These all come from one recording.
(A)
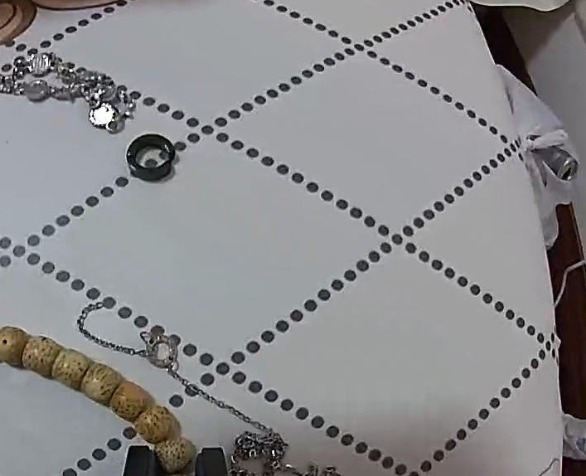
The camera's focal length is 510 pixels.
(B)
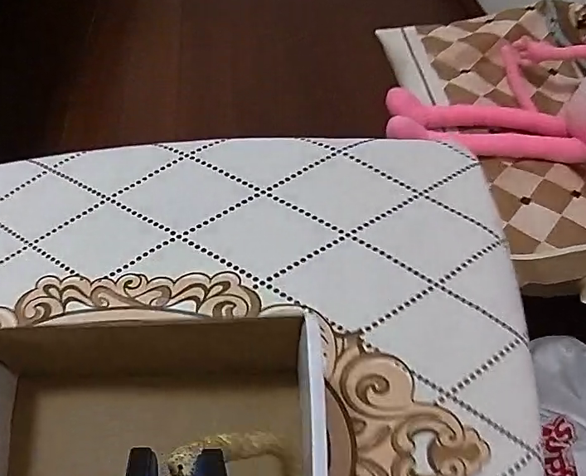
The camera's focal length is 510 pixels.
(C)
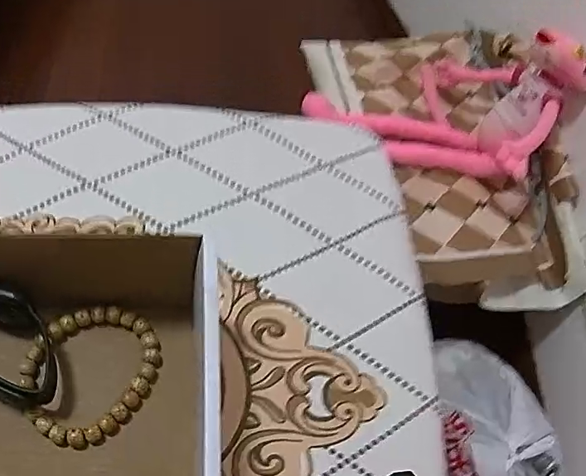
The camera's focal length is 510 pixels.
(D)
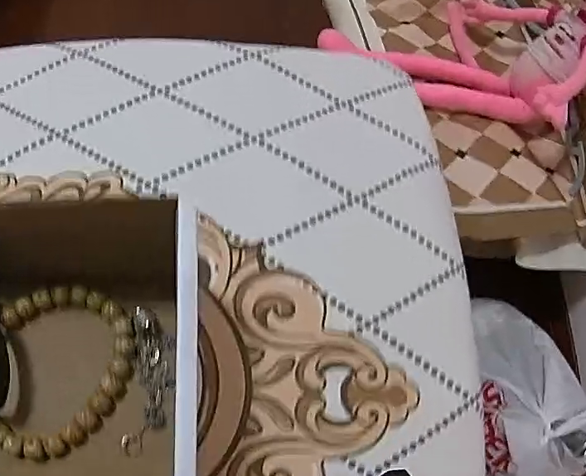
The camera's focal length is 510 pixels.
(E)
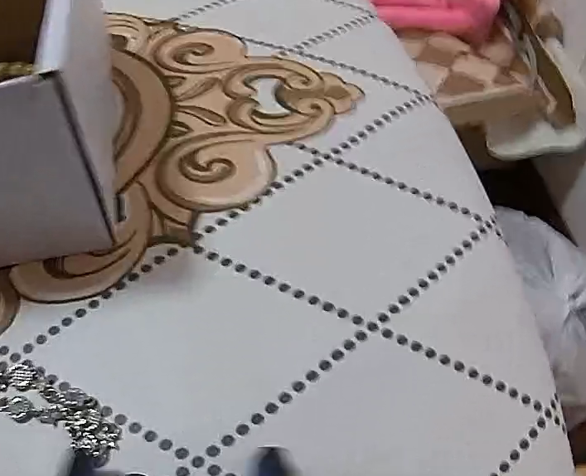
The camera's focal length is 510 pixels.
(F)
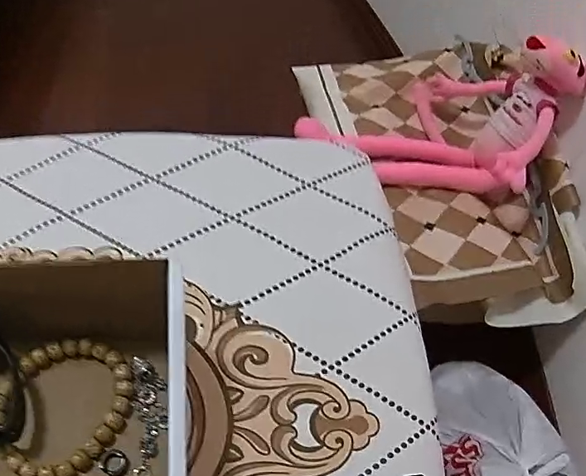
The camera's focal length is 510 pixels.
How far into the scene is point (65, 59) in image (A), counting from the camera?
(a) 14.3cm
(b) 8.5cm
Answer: a
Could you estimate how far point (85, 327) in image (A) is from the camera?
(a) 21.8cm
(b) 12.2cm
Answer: b
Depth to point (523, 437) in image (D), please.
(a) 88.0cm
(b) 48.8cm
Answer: b
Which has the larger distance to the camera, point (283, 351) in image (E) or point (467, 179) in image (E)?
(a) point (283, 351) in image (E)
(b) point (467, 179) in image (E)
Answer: b
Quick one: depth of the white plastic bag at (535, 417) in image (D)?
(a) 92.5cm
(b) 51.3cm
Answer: b
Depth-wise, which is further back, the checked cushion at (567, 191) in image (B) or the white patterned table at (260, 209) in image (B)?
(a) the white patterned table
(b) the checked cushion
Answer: b
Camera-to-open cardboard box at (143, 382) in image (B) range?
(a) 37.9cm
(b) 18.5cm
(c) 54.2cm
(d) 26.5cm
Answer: d
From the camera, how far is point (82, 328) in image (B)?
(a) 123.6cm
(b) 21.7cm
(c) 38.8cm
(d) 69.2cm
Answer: b
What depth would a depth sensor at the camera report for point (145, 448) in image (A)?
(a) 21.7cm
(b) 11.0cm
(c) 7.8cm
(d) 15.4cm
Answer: b
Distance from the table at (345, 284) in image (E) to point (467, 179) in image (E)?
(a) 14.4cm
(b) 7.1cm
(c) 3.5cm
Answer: b
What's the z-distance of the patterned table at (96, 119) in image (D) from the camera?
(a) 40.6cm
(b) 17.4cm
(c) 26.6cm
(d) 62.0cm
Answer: c
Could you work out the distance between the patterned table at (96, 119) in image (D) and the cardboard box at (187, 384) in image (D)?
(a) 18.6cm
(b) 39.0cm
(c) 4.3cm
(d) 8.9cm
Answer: a
